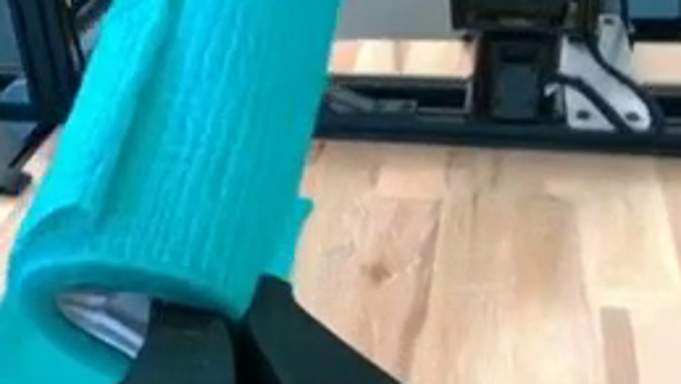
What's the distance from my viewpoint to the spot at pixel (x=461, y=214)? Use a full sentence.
Looking through the camera, the spot at pixel (x=461, y=214) is about 57.9 cm away.

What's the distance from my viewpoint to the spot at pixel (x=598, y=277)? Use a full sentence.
Looking through the camera, the spot at pixel (x=598, y=277) is about 52.5 cm away.

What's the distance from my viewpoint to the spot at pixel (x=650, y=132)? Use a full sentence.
Looking through the camera, the spot at pixel (x=650, y=132) is about 63.0 cm away.

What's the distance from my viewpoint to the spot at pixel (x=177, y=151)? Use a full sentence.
Looking through the camera, the spot at pixel (x=177, y=151) is about 10.4 cm away.

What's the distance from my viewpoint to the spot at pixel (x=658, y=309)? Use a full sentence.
Looking through the camera, the spot at pixel (x=658, y=309) is about 50.4 cm away.

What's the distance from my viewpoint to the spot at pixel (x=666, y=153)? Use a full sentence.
Looking through the camera, the spot at pixel (x=666, y=153) is about 63.5 cm away.

